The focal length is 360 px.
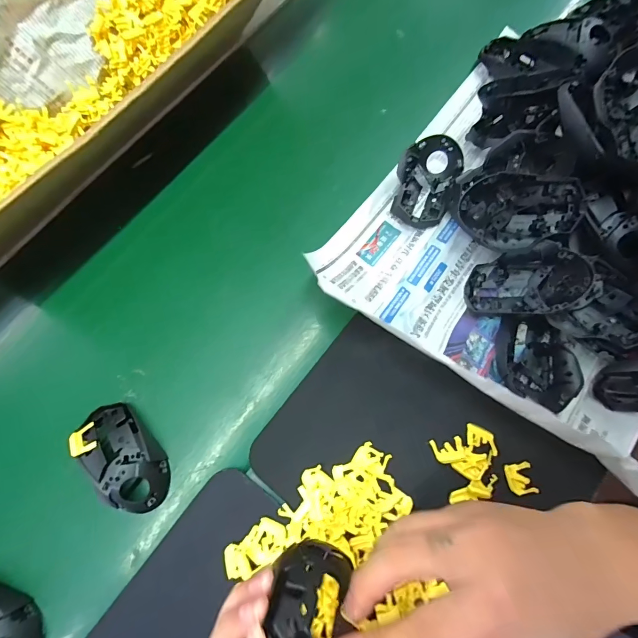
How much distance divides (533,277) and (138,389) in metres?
0.453

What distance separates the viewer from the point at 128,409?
393 millimetres

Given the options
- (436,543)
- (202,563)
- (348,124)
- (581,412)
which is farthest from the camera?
(348,124)

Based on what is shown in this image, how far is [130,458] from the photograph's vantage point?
1.190ft

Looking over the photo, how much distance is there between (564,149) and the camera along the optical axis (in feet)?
1.256

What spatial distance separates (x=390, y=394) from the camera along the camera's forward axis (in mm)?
405

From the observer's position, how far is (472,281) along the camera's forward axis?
0.410m

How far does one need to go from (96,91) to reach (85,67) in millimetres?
26

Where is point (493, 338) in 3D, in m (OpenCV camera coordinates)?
(0.195, 0.022, 0.405)

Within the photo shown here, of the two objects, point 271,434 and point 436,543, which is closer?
point 436,543

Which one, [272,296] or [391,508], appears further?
[272,296]

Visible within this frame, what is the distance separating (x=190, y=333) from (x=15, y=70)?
358 mm

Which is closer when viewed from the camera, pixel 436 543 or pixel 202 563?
pixel 436 543

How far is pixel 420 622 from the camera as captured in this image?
0.175 metres

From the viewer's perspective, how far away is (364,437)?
0.400 m

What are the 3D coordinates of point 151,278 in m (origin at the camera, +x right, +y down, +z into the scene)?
(-0.199, -0.049, 0.432)

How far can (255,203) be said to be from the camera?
0.476 metres

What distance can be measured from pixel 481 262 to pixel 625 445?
9.55 inches

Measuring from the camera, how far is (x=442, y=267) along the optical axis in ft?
1.389

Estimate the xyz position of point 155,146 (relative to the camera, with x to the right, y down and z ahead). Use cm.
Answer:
(-24.1, -25.4, 53.4)

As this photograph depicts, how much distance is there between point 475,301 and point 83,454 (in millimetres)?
445

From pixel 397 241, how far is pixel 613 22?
0.396 metres

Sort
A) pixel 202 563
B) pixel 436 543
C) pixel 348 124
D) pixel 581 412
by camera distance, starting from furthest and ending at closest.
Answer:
1. pixel 348 124
2. pixel 581 412
3. pixel 202 563
4. pixel 436 543
